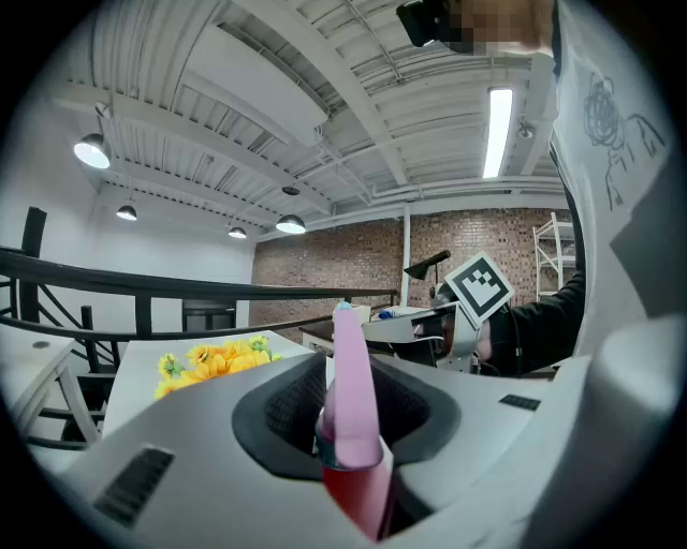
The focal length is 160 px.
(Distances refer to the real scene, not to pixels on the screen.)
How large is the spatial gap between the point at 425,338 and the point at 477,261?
0.387 ft

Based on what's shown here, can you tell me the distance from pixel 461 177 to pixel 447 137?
3.209 ft

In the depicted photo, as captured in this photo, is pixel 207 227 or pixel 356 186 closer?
pixel 356 186

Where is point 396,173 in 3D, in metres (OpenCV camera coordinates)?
(0.801, -1.530, 2.161)

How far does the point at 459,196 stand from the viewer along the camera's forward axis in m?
2.335

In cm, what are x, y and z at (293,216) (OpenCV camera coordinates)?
(-82.1, -94.7, 250.2)

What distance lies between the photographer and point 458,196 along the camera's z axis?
2.343m

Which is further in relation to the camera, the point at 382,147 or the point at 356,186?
the point at 356,186

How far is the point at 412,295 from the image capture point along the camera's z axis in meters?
2.599

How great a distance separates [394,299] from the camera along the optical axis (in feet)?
9.143

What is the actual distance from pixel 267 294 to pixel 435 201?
3.070 metres

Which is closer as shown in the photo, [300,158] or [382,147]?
[382,147]

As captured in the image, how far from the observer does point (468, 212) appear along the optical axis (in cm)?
227.2

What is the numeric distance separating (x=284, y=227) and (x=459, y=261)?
2.919 metres

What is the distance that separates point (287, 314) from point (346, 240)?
96.60 inches

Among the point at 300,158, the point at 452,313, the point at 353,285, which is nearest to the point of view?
the point at 452,313

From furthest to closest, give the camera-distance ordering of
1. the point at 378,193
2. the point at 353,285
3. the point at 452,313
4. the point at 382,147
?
the point at 353,285, the point at 378,193, the point at 382,147, the point at 452,313

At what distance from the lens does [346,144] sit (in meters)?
1.975

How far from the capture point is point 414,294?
2.586 m

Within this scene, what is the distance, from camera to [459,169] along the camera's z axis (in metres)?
2.077

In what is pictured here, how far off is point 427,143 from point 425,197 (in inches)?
42.05

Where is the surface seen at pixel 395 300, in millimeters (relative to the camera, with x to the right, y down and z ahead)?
(922, 483, 2786)

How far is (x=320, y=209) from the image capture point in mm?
3572
